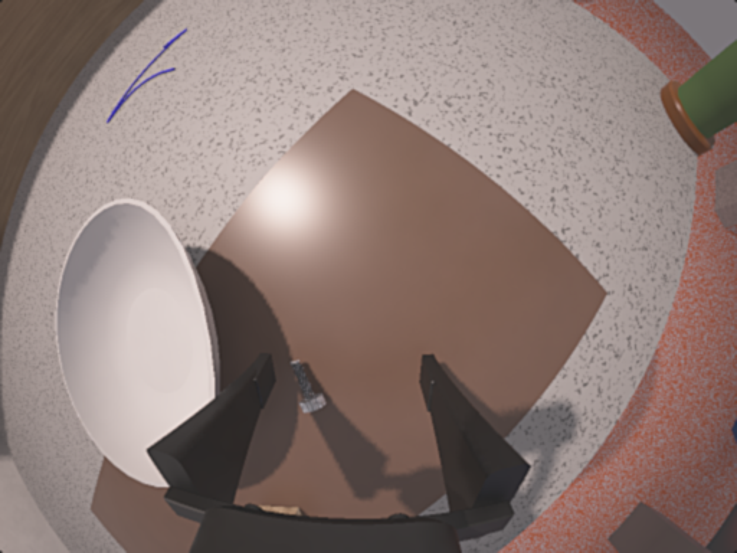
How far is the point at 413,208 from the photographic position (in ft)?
0.524

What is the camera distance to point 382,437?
0.150 meters

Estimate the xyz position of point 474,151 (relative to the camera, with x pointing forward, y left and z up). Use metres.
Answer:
(0.161, -0.067, 0.079)

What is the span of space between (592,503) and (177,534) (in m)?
1.467

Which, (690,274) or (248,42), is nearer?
(248,42)

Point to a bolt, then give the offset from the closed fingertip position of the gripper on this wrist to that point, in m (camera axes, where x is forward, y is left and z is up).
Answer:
(310,399), offset (0.010, 0.021, -0.022)

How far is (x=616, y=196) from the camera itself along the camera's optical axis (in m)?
0.148

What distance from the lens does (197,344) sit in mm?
161

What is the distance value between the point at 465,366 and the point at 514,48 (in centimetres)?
25.5

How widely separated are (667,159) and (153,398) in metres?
0.488

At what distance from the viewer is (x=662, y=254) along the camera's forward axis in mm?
140

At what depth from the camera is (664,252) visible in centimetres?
14.0

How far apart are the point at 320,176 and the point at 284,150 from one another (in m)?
0.036

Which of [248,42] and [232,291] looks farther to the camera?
[248,42]

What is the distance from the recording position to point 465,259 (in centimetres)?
15.4

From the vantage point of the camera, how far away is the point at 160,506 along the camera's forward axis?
6.26 inches

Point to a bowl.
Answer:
(134,333)

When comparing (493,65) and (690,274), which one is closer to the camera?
(493,65)

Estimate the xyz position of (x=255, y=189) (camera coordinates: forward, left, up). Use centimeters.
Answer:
(17.1, 7.4, 5.7)
